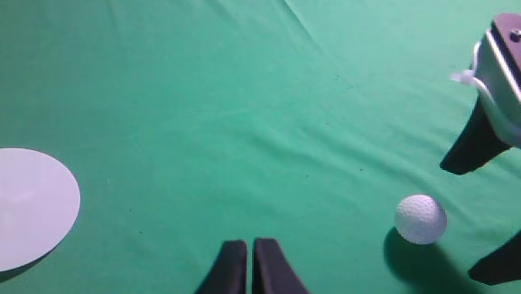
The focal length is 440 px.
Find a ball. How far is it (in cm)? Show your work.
Pixel: (421, 218)
Edge pixels: (421, 194), (421, 244)
Size in pixels = 244 − 194 = 50 px
Actual size ≈ 3.9 cm
Distance = focal length × actual size ÷ size in pixels = 440 × 3.9 ÷ 50 = 34.3 cm
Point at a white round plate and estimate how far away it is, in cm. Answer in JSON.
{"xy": [9, 207], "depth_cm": 36.4}
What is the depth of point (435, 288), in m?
0.349
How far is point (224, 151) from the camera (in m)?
0.426
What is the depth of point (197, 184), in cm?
39.9
